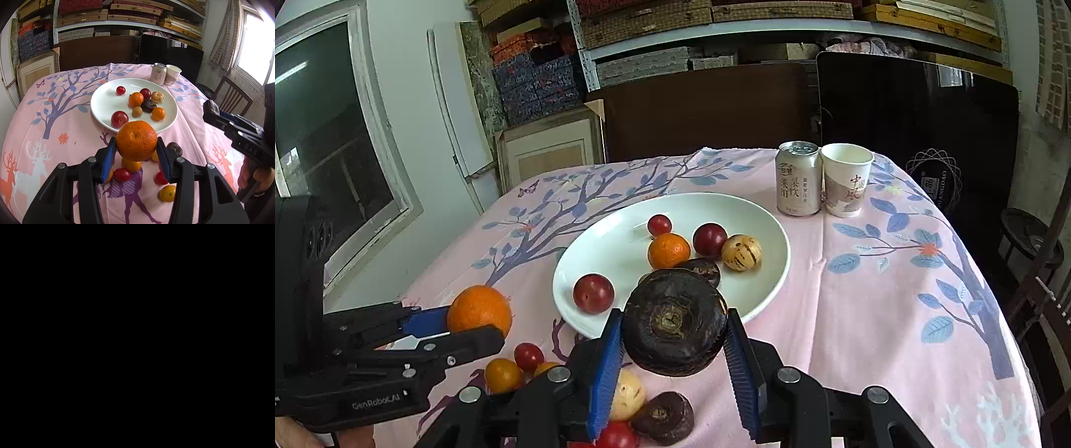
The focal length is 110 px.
### Estimate the camera's range to the dark wrinkled fruit at pixel (148, 105). Tell me briefly.
Looking through the camera, the dark wrinkled fruit at pixel (148, 105) is about 11.7 inches away.

### Estimate the camera's range to the can at pixel (159, 73). Tell me briefly.
Looking through the camera, the can at pixel (159, 73) is about 15.9 inches away.

### Estimate the camera's range to the red plum at pixel (120, 119). Tell me briefly.
Looking through the camera, the red plum at pixel (120, 119) is about 9.2 inches away.

### Estimate the camera's range to the paper cup at pixel (172, 75). Tell me briefly.
Looking through the camera, the paper cup at pixel (172, 75) is about 16.4 inches away.

### Estimate the camera's range to the point at (206, 77). Tell me briefly.
Looking through the camera, the point at (206, 77) is about 50.7 inches away.

### Estimate the camera's range to the white plate at pixel (103, 101). Tell me briefly.
Looking through the camera, the white plate at pixel (103, 101) is about 12.2 inches away.

### Work out how far the tan striped fruit at pixel (157, 97) is from the camera's viewpoint. Tell me briefly.
The distance between the lens and the tan striped fruit at pixel (157, 97) is 12.7 inches.

